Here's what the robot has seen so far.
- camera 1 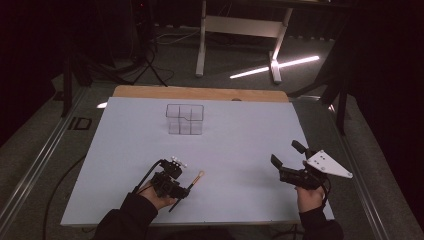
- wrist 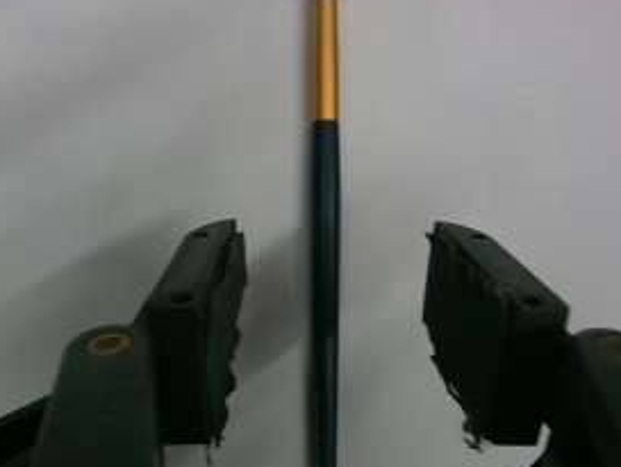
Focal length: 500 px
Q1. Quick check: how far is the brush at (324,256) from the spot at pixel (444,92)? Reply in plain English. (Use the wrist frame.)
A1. The Euclidean distance from the brush at (324,256) to the spot at pixel (444,92) measures 2.5 inches.

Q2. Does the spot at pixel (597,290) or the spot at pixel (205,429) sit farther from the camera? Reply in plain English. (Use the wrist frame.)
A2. Depth comparison of the spot at pixel (597,290) and the spot at pixel (205,429): the farther is the spot at pixel (597,290).

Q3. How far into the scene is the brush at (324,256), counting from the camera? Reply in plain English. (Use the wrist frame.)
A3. The camera is separated from the brush at (324,256) by 5.2 inches.

